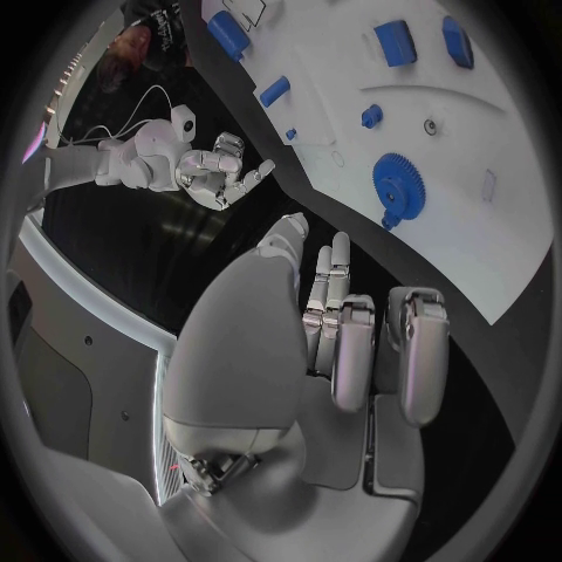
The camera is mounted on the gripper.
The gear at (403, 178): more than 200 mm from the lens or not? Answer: no
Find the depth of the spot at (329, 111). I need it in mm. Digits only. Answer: 133
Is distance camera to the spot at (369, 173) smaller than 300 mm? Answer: yes
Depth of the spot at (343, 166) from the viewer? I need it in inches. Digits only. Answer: 7.5
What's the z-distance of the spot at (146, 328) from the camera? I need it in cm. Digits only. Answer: 133.5
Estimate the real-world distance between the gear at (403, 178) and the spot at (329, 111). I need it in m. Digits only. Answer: 0.100
